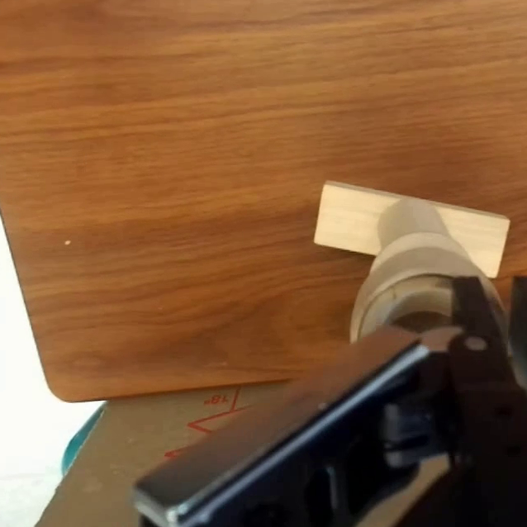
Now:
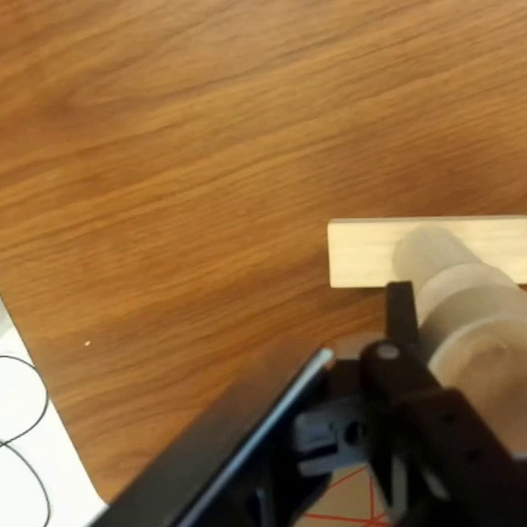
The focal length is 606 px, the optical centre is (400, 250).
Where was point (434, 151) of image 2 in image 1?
[436, 138]
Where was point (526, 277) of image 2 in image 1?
[493, 272]
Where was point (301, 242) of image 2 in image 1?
[293, 193]
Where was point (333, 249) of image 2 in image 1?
[323, 208]
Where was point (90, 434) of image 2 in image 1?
[52, 327]
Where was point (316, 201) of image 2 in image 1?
[316, 158]
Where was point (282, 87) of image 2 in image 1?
[308, 44]
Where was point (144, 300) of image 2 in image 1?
[132, 213]
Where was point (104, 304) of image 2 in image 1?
[91, 209]
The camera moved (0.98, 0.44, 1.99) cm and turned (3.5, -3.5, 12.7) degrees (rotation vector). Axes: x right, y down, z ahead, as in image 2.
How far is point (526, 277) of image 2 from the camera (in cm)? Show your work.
In image 1: (493, 272)
Lens distortion: small
Without the rotation = (493, 272) rotated by (-3.5, 3.5, -12.7) degrees = (538, 284)
Parallax in x = 538 - 526 = 12 px
Pixels from centre = 538 - 400 = 138 px
Depth = (focal length * move right - pixels from centre * move ahead) / parallax = (606 * 0.98 - 138 * 1.99) / 12 = (593.88 - 274.62) / 12 = 319.26 / 12 = 26.6 cm
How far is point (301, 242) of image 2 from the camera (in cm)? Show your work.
In image 1: (293, 193)
Lens distortion: small
Without the rotation = (293, 193) rotated by (-3.5, 3.5, -12.7) degrees = (325, 251)
Parallax in x = 325 - 301 = 24 px
Pixels from centre = 325 - 400 = -75 px
Depth = (focal length * move right - pixels from centre * move ahead) / parallax = (606 * 0.98 - (-75) * 1.99) / 24 = (593.88 - (-149.25)) / 24 = 743.13 / 24 = 31.0 cm
